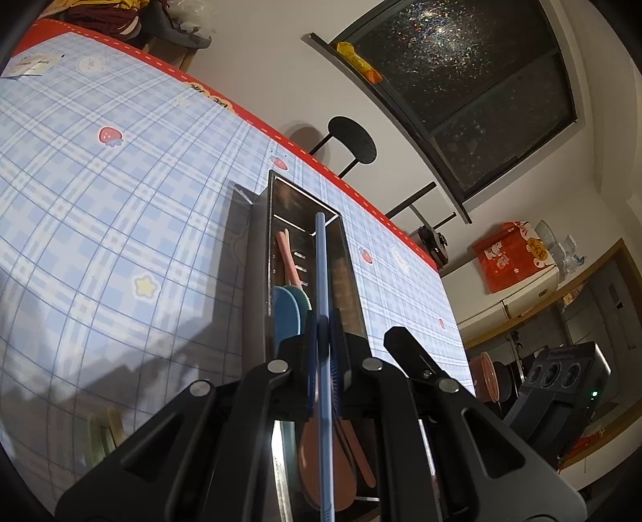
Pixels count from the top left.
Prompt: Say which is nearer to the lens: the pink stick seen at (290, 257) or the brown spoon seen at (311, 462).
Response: The nearer one is the brown spoon.

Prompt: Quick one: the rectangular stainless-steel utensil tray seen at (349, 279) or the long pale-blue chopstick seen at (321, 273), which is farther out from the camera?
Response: The rectangular stainless-steel utensil tray lies farther out.

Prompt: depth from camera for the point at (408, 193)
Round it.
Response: 55 inches, roughly.

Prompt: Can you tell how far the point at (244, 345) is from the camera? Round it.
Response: Somewhere near 6 inches.

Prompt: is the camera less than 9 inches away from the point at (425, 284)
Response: no

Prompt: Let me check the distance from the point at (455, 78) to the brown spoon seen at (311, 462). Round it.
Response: Close to 61 inches.

